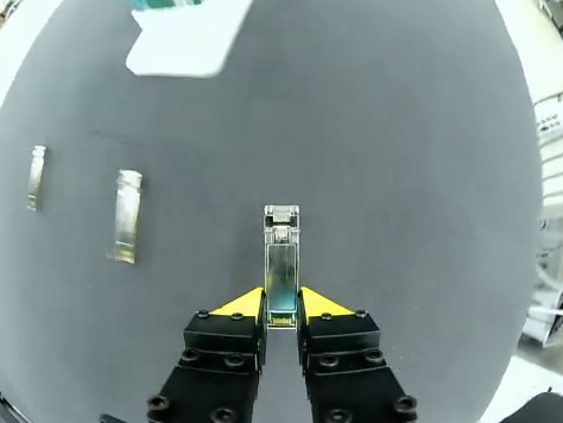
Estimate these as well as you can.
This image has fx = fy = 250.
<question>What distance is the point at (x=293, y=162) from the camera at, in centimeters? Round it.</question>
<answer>15 centimeters</answer>
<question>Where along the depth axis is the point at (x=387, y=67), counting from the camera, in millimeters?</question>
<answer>150 millimeters</answer>
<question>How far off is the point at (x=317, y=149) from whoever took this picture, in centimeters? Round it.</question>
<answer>15 centimeters</answer>
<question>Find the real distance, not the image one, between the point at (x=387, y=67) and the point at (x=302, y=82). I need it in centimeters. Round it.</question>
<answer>7 centimeters</answer>
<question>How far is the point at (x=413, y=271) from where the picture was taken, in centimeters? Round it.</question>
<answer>14 centimeters</answer>
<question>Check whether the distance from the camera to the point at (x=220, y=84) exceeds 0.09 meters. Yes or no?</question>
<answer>Yes</answer>
